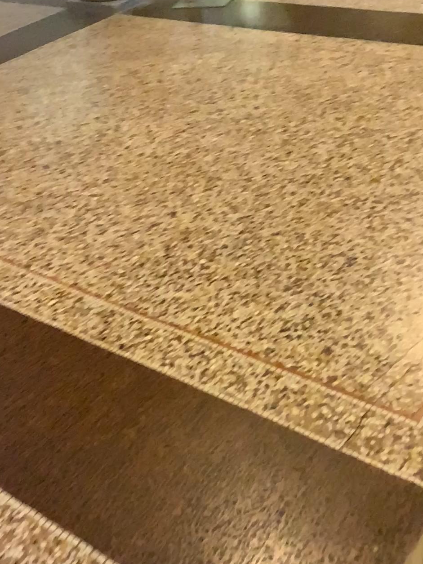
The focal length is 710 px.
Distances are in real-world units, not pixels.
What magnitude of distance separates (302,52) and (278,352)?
2.69 m

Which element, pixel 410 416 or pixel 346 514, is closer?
pixel 346 514

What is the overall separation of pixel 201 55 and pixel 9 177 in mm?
1659

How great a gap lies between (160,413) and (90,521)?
0.37m

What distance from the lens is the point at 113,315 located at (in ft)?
7.68

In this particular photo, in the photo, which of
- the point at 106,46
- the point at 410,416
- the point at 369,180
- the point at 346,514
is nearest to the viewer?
the point at 346,514

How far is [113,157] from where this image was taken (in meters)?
3.34

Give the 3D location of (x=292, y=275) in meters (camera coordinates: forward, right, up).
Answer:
(2.39, 0.27, 0.02)

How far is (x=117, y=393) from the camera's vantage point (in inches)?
80.1

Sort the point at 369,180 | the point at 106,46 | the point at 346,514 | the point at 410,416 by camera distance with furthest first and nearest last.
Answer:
the point at 106,46 → the point at 369,180 → the point at 410,416 → the point at 346,514

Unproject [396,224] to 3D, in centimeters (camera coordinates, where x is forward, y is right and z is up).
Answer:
(256, 67, 21)

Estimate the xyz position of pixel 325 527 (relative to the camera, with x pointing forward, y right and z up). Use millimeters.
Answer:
(1556, 255, -550)

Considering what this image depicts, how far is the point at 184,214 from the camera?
111 inches

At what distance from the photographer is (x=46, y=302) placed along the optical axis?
8.10 ft

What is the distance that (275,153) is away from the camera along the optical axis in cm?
315

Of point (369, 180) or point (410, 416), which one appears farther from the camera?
point (369, 180)

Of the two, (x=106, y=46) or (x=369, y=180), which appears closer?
(x=369, y=180)

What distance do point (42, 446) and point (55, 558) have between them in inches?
14.4

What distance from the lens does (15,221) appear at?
2.98 metres

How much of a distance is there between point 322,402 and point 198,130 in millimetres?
1936

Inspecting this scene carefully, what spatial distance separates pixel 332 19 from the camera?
477 centimetres

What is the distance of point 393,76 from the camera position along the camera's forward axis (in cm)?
374

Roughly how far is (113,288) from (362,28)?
2.89 m
